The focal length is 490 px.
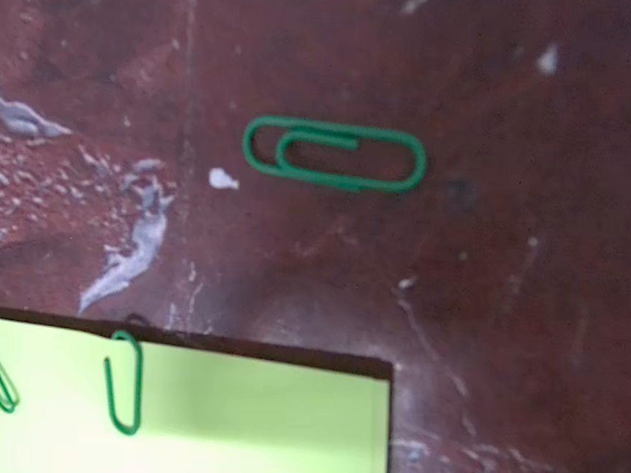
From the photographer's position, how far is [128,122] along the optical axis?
0.087 m

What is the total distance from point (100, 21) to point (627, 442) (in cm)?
10.5

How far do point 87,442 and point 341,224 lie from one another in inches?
3.41

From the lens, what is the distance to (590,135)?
6.9 centimetres

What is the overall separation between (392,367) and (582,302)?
0.029 meters

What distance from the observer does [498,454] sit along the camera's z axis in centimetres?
8.4

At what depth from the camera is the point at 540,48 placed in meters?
0.068

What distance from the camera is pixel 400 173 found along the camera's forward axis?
0.076 m

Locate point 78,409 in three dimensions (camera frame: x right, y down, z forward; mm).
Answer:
(-59, 40, 111)

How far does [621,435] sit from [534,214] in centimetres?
3.5

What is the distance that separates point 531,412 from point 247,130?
2.43 inches

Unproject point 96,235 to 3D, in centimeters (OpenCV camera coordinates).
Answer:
(-4.5, 0.0, 9.6)

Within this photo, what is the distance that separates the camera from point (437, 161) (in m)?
0.075

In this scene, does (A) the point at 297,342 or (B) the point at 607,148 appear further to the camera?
(A) the point at 297,342

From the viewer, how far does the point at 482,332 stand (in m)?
0.080

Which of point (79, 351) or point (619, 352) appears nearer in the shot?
point (619, 352)

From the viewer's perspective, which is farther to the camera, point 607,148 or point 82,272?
point 82,272

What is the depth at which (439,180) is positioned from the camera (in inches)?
2.96

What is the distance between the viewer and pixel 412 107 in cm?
7.4

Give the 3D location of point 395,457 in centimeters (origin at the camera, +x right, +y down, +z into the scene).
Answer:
(1.4, 3.9, 9.0)
